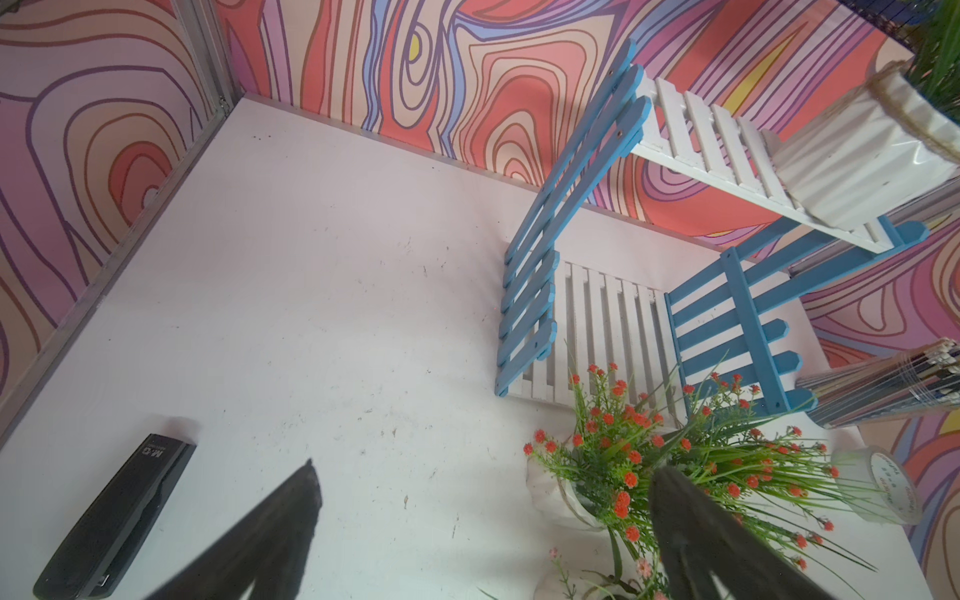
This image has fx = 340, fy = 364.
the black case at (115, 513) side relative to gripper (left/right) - Left
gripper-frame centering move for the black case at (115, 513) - Left by 0.27 m, down by 0.16 m
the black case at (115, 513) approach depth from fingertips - 0.09 m
